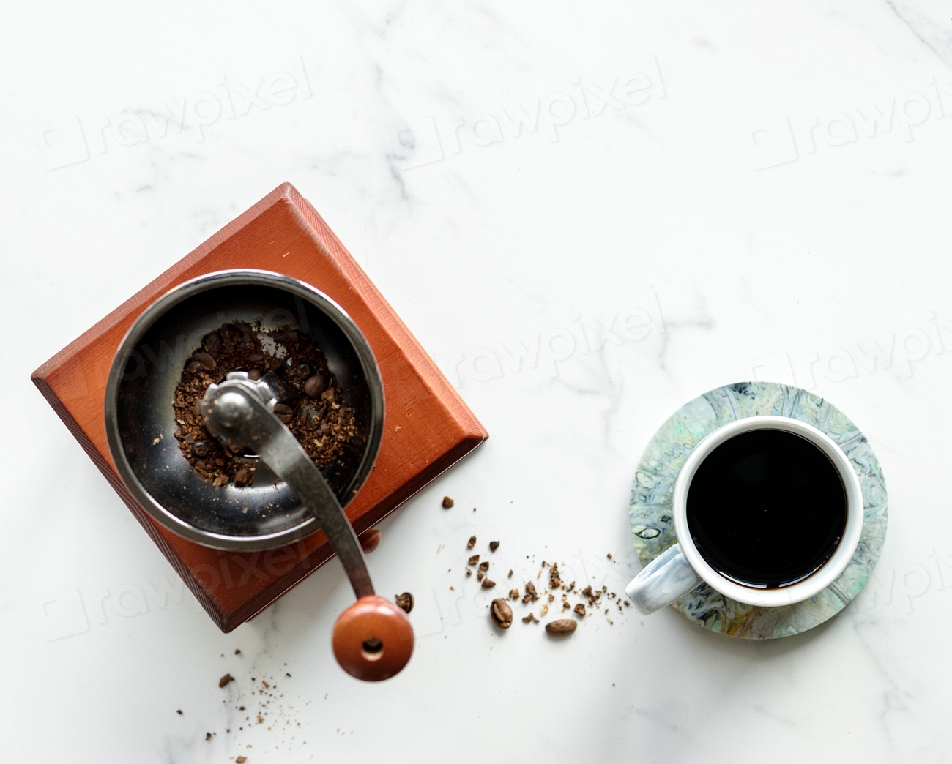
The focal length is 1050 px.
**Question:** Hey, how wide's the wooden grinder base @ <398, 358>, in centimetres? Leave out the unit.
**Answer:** 12.9

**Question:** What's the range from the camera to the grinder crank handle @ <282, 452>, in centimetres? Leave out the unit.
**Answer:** 34.4

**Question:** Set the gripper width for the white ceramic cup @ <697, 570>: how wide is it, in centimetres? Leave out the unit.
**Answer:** 6.7

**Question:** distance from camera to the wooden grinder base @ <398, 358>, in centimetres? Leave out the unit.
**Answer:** 41.7

